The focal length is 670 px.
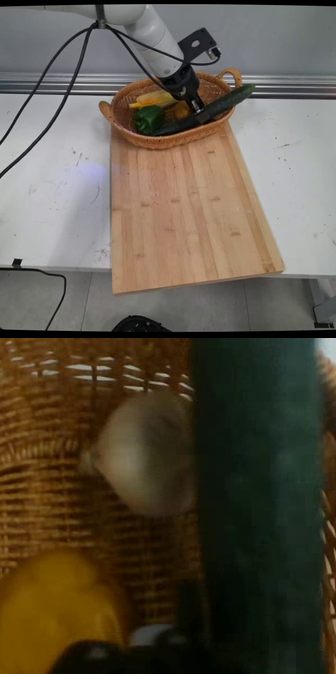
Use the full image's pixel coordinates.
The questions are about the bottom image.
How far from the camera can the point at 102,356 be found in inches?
9.77

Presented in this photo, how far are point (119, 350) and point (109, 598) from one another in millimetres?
89

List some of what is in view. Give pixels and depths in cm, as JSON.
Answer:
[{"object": "garlic bulb", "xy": [146, 453], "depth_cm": 23.4}]

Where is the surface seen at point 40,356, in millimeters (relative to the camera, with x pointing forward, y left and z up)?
(251, 47, 56)

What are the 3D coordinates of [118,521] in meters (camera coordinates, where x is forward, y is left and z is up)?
(0.277, 0.020, -0.007)

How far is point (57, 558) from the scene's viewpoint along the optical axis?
24.5 cm

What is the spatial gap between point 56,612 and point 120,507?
6.2cm

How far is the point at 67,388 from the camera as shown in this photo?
263mm

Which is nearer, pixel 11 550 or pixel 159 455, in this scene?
pixel 159 455

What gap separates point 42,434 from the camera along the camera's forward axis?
0.908ft

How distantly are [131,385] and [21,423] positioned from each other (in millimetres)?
50

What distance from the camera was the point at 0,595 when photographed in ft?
0.796

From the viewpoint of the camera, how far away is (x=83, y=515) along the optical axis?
279 millimetres

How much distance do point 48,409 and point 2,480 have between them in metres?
0.037

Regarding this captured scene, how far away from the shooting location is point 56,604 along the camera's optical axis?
0.232m

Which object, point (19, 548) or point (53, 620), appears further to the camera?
point (19, 548)

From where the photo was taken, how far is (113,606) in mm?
231

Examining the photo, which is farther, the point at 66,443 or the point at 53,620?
the point at 66,443
